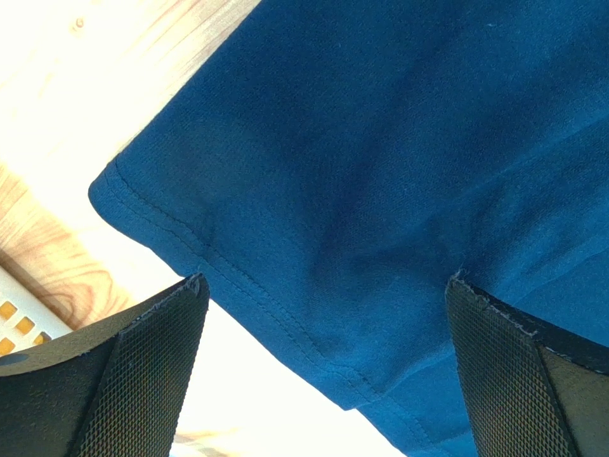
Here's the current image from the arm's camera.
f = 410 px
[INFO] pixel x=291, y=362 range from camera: 18.8 cm.
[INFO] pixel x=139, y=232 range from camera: 16.5 cm.
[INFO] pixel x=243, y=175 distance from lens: 14.4 cm.
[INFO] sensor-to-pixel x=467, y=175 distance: 12.2 cm.
